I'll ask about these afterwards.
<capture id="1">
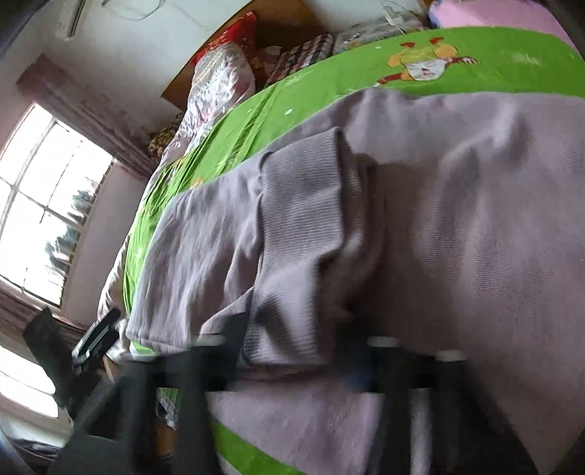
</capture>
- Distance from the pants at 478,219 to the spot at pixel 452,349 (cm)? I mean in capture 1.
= 6.6
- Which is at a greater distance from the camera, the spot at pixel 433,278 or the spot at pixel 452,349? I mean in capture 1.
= spot at pixel 433,278
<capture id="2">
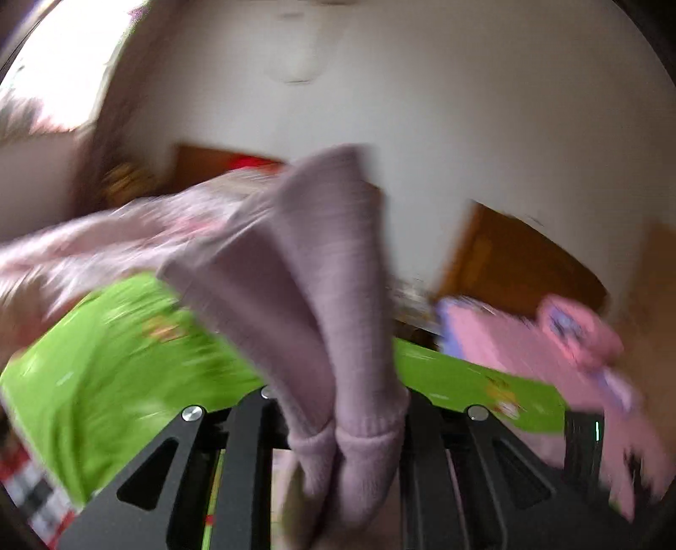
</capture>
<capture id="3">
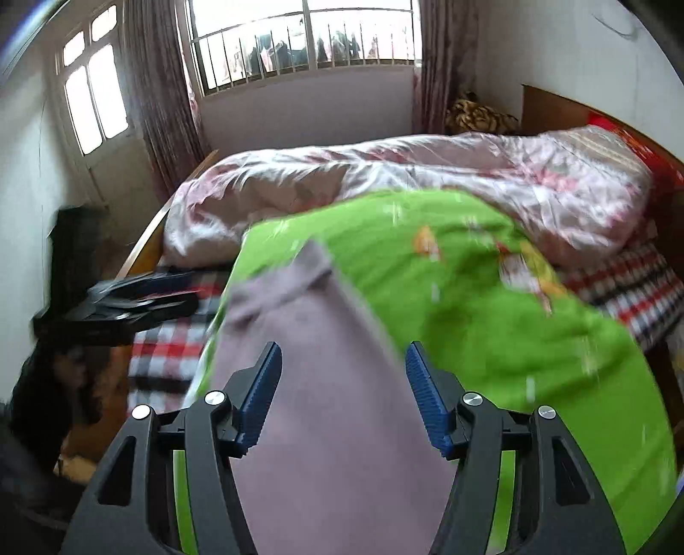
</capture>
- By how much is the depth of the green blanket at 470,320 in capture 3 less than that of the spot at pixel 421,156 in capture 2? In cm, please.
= 116.1
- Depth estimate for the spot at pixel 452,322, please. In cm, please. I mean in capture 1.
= 8.1
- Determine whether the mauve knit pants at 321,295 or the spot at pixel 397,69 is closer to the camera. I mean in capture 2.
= mauve knit pants at 321,295
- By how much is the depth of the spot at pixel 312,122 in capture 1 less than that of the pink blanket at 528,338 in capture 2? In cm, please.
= 95.6
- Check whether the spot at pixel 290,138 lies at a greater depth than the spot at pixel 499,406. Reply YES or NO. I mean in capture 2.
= YES
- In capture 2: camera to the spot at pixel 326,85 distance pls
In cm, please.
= 130.3
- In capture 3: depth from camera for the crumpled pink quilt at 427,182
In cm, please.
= 58.4
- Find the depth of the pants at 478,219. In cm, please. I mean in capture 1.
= 8.9
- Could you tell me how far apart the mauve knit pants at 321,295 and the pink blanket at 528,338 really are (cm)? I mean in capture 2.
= 157.2
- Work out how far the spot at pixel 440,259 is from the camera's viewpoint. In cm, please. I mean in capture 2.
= 160.7
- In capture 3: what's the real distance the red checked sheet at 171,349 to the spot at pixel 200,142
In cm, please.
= 152.1
